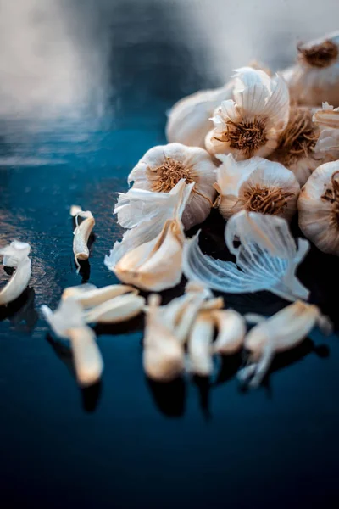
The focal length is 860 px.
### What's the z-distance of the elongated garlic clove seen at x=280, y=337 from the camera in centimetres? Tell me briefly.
About 34.2 cm.

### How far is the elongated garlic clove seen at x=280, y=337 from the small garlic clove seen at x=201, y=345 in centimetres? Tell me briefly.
Estimated: 3.2 cm.

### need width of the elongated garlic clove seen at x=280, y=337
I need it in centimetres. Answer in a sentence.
It measures about 1.5 cm.

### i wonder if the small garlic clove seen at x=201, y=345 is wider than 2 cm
No

